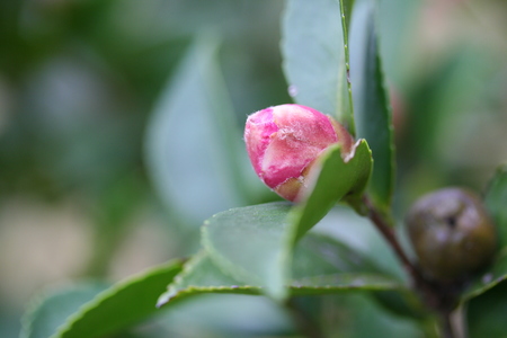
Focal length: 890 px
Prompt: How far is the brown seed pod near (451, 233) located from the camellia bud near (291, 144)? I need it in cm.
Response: Approximately 4.9 cm.

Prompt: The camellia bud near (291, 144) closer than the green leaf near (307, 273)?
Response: Yes.

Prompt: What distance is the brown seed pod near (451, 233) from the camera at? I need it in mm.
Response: Looks like 184 mm.

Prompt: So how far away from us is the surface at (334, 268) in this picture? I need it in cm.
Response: The depth is 18.7 cm.

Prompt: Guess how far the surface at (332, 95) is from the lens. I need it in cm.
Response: Looks like 17.4 cm.

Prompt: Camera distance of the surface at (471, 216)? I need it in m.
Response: Roughly 0.184 m from the viewpoint.

